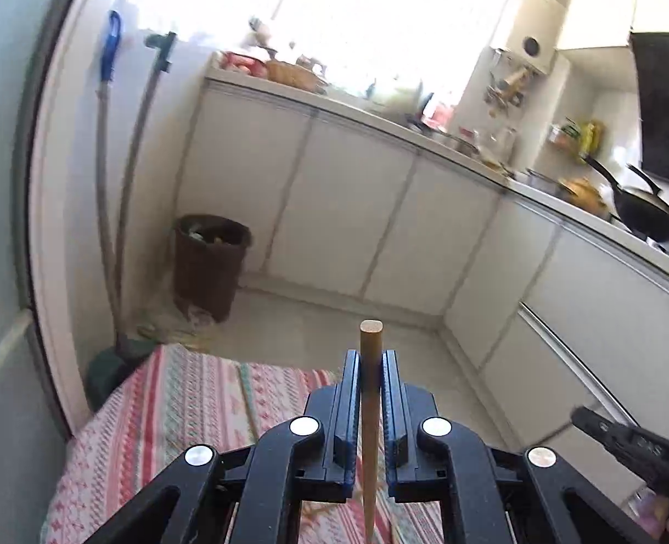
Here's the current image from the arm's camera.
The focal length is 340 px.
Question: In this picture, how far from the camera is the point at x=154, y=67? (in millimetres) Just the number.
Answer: 425

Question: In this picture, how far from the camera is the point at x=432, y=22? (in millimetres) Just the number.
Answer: 1413

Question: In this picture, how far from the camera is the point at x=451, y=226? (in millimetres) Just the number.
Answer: 1288

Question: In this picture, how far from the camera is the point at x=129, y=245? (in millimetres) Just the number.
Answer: 799

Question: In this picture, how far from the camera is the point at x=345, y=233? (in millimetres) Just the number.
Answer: 1258

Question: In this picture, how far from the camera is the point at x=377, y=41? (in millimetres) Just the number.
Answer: 1468

